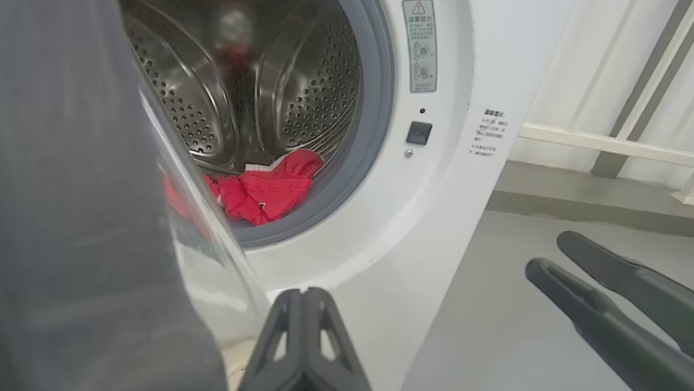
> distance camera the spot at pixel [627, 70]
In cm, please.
145.8
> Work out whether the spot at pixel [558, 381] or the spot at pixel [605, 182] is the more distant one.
spot at pixel [605, 182]
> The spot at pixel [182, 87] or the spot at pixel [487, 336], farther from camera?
spot at pixel [487, 336]
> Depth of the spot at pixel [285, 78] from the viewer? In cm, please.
75.0
